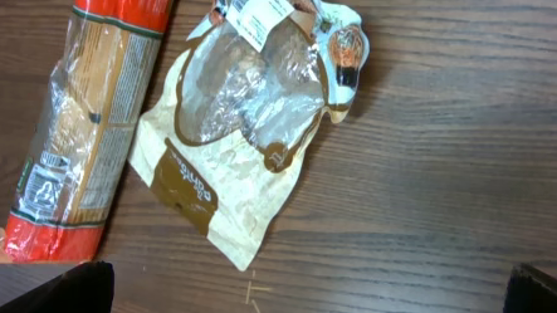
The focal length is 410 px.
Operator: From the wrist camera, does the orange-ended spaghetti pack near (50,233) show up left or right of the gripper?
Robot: Left.
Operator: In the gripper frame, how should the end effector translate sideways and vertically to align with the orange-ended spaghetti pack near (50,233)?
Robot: 21.9 centimeters to the left / 14.8 centimeters down.
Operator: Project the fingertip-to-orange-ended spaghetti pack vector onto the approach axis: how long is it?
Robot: 20.7 centimeters.
